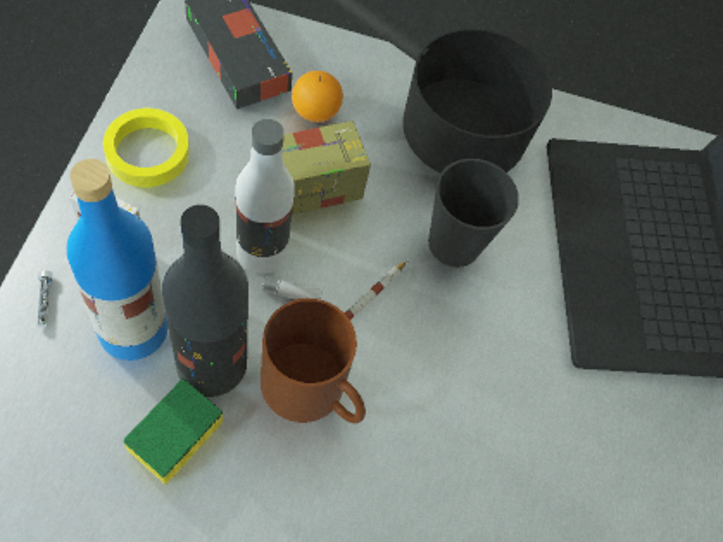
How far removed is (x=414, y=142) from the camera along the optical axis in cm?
104.4

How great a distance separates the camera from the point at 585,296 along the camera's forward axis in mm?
981

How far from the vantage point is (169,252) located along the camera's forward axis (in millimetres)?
951

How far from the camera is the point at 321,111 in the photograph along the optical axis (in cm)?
102.3

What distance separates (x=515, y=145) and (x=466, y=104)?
5.26 inches

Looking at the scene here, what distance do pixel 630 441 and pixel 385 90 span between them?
52.8 cm

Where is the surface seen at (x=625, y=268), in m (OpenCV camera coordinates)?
(0.314, -0.004, 1.005)

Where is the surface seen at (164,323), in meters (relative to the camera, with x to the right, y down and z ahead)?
(-0.209, 0.056, 0.880)

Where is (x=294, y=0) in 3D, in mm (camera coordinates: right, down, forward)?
(-190, -762, 2314)

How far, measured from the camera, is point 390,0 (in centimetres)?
235.9

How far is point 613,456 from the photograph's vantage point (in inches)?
35.76

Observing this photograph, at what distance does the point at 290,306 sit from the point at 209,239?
7.98 inches

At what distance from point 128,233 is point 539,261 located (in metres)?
0.51

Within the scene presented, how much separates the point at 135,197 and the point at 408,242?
32.9cm

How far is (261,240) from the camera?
88.5cm

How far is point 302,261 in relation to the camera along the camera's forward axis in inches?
38.10

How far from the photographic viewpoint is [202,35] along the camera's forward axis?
3.503 ft
